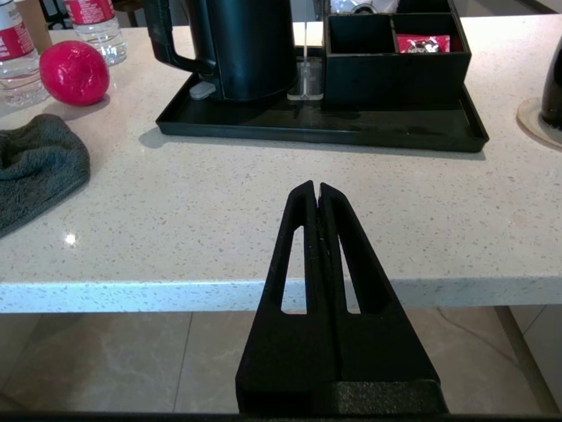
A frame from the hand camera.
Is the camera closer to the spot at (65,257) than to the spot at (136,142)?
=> yes
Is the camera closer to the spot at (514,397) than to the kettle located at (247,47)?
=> no
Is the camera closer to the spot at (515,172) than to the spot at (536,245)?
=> no
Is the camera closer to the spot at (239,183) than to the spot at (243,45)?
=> yes
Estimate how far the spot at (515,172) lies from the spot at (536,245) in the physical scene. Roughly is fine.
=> A string stretched from the spot at (536,245) to the spot at (515,172) would measure 10 cm.
